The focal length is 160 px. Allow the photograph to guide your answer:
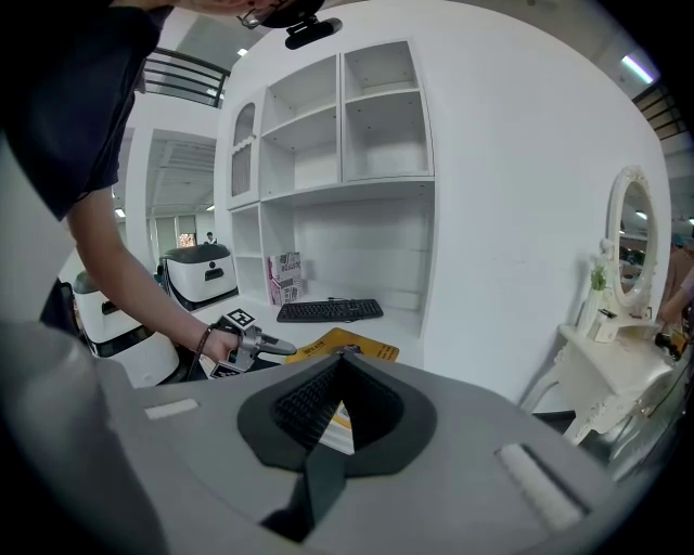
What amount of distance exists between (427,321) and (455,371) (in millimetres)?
491

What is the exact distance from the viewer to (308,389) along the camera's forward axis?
2.78 inches

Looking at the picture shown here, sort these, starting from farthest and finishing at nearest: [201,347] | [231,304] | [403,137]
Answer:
[231,304], [403,137], [201,347]

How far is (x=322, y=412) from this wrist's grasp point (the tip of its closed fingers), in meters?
0.04

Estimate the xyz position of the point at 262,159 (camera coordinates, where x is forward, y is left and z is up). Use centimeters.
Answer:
(60.0, 37.7, 52.8)

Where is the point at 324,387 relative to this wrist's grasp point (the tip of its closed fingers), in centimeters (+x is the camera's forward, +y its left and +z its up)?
(-2.3, 0.5, -1.1)

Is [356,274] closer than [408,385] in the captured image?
No

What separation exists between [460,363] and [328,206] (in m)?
1.06

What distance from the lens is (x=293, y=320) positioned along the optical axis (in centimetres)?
62.9

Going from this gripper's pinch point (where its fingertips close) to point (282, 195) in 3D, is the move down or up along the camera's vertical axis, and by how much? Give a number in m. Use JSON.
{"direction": "up", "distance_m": 0.374}

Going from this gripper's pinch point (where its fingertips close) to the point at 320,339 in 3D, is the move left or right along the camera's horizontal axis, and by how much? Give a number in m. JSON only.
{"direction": "left", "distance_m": 0.081}

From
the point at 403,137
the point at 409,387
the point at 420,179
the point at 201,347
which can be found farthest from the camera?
the point at 403,137

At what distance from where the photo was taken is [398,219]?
687mm

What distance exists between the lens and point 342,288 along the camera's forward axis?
89.0 centimetres

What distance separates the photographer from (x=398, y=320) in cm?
65.0

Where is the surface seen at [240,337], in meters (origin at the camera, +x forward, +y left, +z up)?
(0.309, 0.232, -0.135)

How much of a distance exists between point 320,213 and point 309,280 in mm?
385

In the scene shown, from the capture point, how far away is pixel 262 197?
64.5cm

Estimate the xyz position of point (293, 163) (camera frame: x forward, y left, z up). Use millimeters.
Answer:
(772, 292, 625)

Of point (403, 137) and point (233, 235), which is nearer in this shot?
point (403, 137)

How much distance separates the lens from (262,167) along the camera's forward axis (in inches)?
24.08

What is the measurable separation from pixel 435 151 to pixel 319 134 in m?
0.54

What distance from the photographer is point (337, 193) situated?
0.59m

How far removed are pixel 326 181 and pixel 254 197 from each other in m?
0.35

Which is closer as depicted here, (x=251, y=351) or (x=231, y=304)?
(x=251, y=351)

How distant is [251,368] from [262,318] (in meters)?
0.40

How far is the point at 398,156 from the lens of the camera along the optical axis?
0.59m
